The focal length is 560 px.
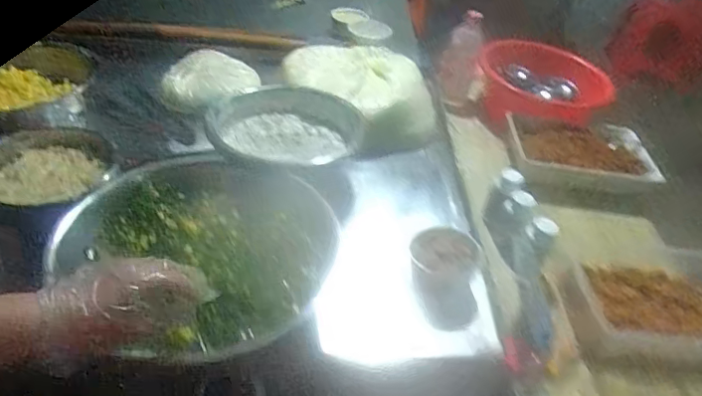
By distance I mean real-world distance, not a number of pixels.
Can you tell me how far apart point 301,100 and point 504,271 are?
502 mm

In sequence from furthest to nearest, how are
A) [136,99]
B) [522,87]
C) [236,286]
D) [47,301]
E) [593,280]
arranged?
[522,87]
[136,99]
[593,280]
[236,286]
[47,301]

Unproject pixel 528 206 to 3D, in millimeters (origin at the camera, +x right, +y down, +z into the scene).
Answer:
(312, 15, 988)

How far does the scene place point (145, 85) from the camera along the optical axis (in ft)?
3.72

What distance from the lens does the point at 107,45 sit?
112.4cm

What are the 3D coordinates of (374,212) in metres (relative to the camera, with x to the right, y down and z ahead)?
(0.045, 0.028, 1.087)

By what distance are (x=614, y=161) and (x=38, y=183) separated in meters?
1.11

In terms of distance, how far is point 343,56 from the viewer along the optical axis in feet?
3.91

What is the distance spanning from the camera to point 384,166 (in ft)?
3.59

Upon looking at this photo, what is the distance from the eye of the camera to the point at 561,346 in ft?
2.74

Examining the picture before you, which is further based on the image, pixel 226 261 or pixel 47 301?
pixel 226 261

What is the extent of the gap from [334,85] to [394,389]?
0.68 metres

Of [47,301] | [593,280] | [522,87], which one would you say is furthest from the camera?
[522,87]

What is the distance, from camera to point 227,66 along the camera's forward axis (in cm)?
119.3

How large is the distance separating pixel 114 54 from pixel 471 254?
31.44 inches

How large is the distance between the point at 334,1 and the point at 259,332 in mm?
1012

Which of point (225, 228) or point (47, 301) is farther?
point (225, 228)

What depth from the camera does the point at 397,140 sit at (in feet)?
3.76

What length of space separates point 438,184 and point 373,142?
159 mm

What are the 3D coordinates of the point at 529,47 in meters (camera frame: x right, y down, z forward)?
(0.454, -0.383, 1.429)

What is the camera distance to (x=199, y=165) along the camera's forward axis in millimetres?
916

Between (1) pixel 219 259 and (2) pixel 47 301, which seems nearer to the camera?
(2) pixel 47 301

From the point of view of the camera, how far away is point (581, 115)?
1.31m
